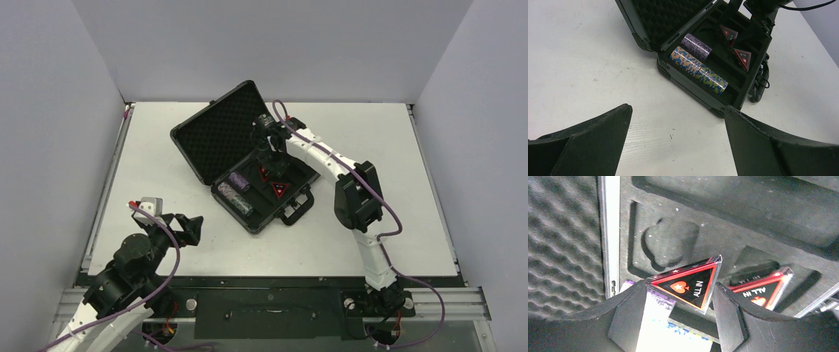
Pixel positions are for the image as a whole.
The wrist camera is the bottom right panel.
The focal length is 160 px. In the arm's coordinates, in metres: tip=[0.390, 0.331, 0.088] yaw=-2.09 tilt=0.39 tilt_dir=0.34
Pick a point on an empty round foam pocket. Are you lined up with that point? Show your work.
Empty round foam pocket: at (669, 245)
Where the gripper would land: (679, 283)
Offset right in the image ~ -0.023 m
Offset up in the image ~ 0.017 m
Image right, in the arm's axes = (cos(yaw), sin(yaw)) = (cos(-2.09), sin(-2.09)) = (-0.496, -0.868)
Image up, in the arm's axes = (-sin(yaw), cos(yaw)) = (0.868, -0.496)
Move = offset right * image right + offset up * image up = -0.023 * (-0.496, -0.868) + 0.017 * (0.868, -0.496) = (0.026, 0.012) m
Goal = tip + move = (0.390, 0.331) + (0.026, 0.012) = (0.416, 0.343) m
Length of the move = sqrt(0.026**2 + 0.012**2) = 0.029 m
Lined up (within 0.02 m)? 0.029 >= 0.02, so no
